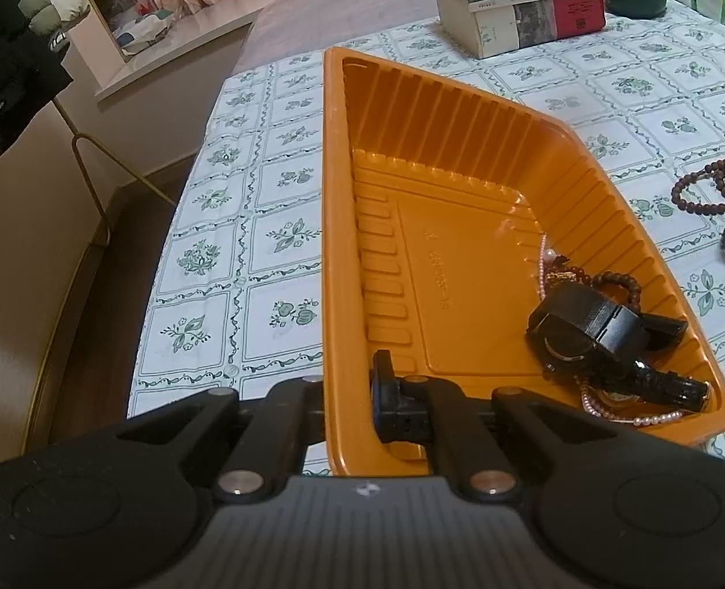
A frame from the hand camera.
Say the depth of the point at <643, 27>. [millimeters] 435 millimeters.
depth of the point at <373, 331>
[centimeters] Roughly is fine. 21 centimeters.
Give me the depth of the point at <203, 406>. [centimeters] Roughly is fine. 8 centimeters.
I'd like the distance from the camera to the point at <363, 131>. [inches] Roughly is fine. 11 inches.
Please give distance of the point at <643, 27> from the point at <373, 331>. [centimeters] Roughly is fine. 61 centimeters.
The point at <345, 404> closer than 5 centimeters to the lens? No.
